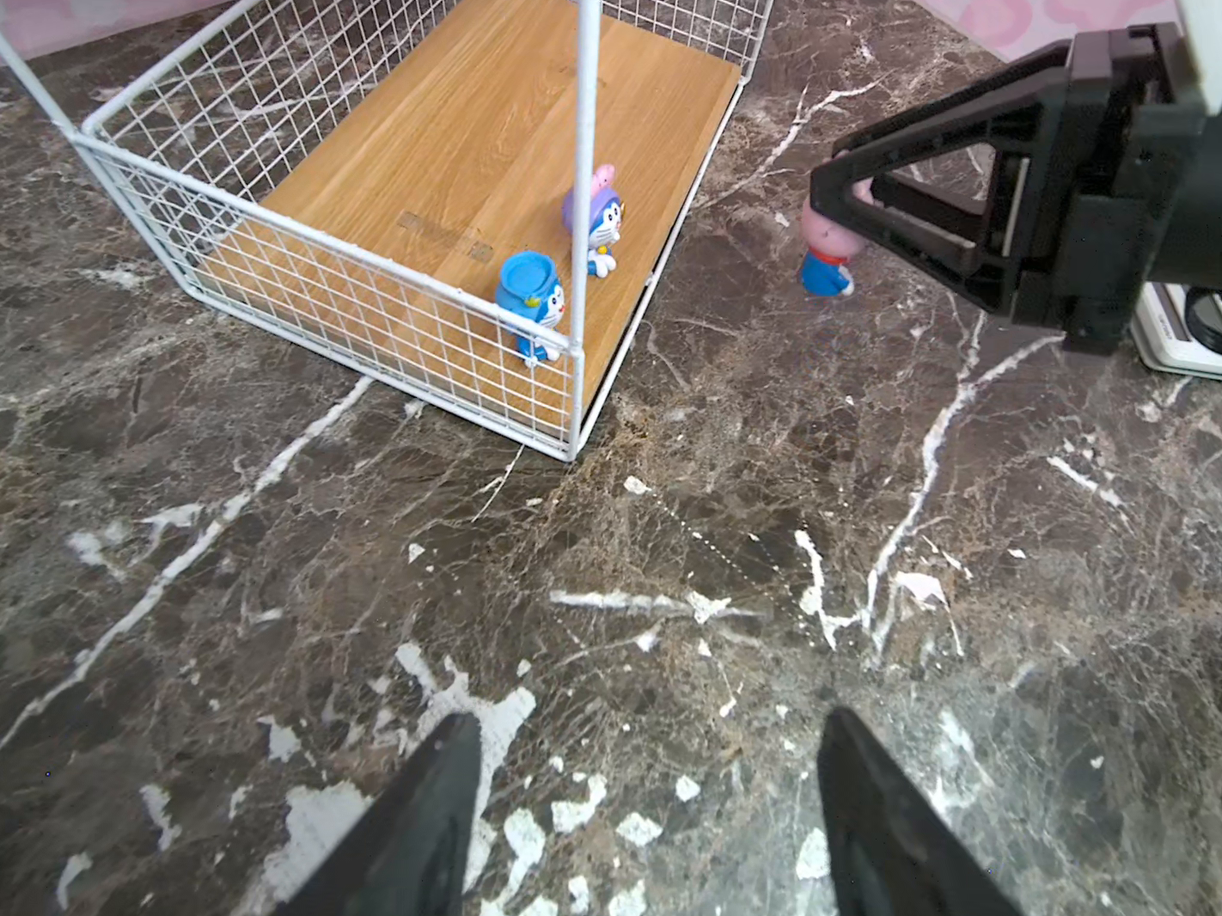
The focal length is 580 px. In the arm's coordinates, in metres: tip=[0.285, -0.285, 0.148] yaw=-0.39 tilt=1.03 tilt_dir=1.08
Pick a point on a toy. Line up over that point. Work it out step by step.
Toy: pixel (616, 214)
Spot straight below the gripper: (584, 768)
Offset right in the image ≈ -0.001 m
Offset up in the image ≈ 0.206 m
Image right, in the arm's axes = (cos(yaw), sin(yaw)) = (cos(-0.39), sin(-0.39)) = (0.925, -0.380)
Image up, in the arm's axes = (-sin(yaw), cos(yaw)) = (0.380, 0.925)
Move = offset right × image right + offset up × image up = -0.001 × (0.925, -0.380) + 0.206 × (0.380, 0.925) = (0.077, 0.191) m
New position = tip + move = (0.285, -0.285) + (0.077, 0.191) = (0.362, -0.094) m
Length of the move = √(0.077² + 0.191²) = 0.206 m
Lined up already (within 0.02 m)? 0.206 ≥ 0.02, so no
